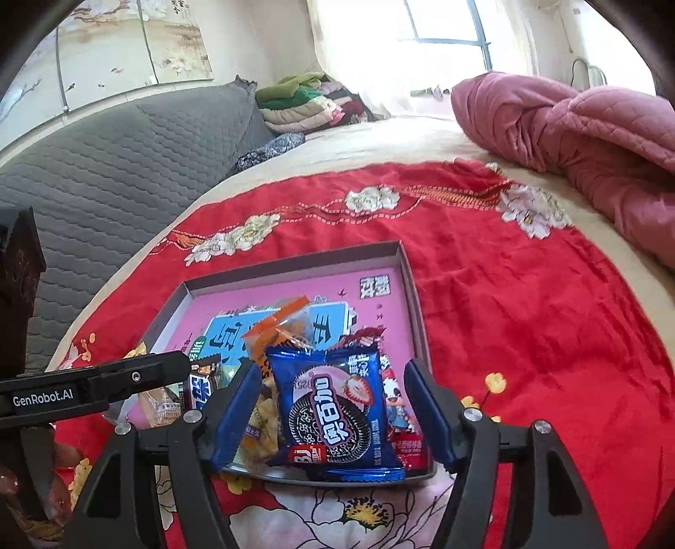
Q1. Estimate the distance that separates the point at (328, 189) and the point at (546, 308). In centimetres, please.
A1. 44.6

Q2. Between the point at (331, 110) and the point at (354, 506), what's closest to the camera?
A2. point at (354, 506)

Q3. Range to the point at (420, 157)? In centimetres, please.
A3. 59.0

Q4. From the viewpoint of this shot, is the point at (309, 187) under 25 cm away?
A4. no

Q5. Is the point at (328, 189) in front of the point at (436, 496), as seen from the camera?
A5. no

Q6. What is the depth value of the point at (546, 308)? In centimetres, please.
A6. 17.9

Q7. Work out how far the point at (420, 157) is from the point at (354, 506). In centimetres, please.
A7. 71.5

